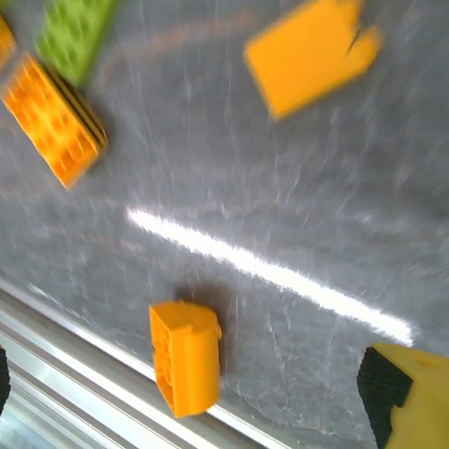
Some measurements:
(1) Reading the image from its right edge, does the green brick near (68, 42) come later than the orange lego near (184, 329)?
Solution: Yes
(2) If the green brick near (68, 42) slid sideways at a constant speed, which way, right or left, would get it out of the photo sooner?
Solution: Left
